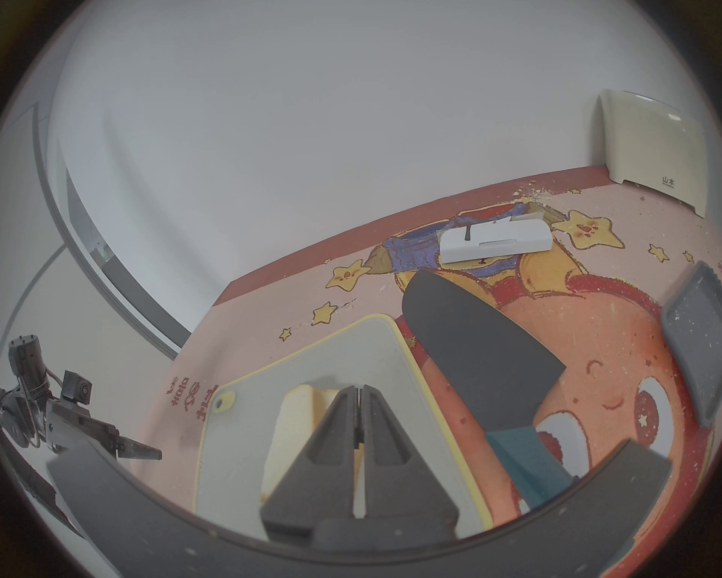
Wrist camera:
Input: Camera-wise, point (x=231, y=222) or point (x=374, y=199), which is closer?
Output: Point (x=374, y=199)
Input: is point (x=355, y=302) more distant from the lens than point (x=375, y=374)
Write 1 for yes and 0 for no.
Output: 1
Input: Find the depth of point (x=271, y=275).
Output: 418 millimetres
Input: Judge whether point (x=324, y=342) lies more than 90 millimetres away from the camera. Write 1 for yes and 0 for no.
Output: 1
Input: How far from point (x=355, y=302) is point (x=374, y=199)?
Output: 229 millimetres
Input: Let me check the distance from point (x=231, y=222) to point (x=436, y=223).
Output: 479 millimetres
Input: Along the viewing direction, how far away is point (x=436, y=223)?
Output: 268 millimetres
